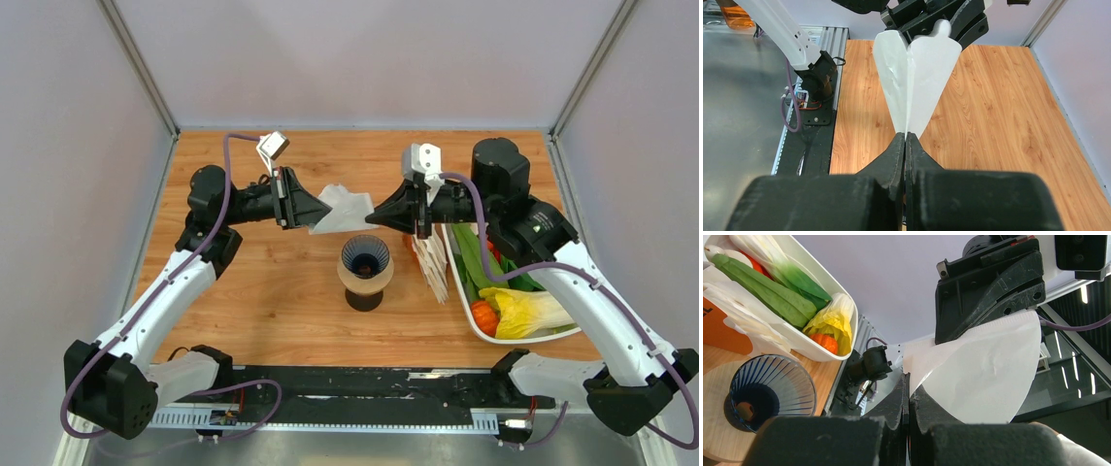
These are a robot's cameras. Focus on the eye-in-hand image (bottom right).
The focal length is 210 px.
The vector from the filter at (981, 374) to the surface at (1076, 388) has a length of 494.2 centimetres.
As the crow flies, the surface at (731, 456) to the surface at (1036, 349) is 29.7 centimetres.
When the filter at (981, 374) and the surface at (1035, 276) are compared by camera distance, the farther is the surface at (1035, 276).
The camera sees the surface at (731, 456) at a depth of 21.0 centimetres.
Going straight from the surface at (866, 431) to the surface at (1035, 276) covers 21.8 centimetres.
